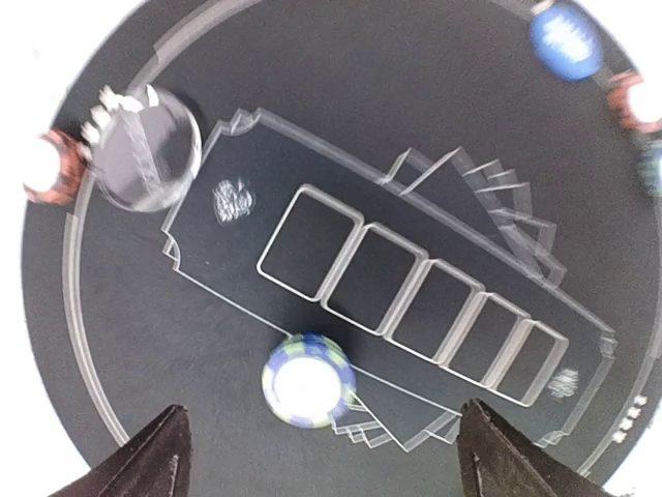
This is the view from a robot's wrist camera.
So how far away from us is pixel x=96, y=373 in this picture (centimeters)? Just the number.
17.1
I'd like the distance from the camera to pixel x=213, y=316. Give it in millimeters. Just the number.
170
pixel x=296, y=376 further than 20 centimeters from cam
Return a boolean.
False
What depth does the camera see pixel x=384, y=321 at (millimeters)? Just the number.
172
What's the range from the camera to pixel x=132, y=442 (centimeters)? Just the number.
6.8
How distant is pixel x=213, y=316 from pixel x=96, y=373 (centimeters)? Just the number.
8.7
